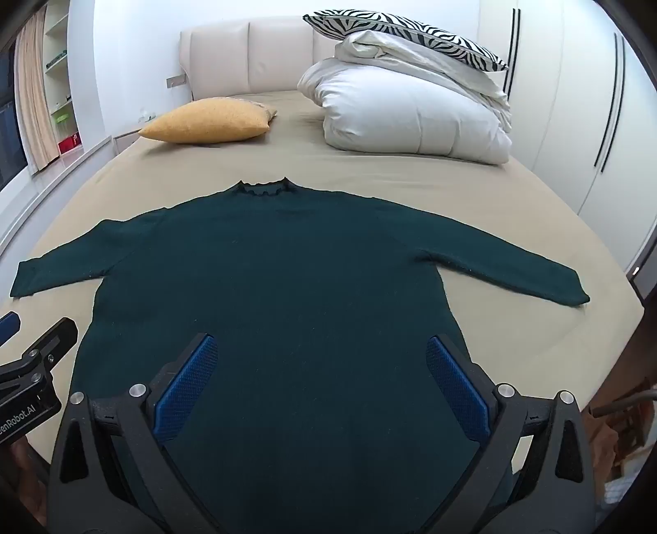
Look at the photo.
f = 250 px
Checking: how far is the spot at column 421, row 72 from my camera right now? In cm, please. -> 46.0
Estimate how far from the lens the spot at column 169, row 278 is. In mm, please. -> 274
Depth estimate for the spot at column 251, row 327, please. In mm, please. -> 237
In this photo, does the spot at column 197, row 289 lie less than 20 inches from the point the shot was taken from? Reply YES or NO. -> YES
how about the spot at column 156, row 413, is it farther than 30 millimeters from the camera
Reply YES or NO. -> YES
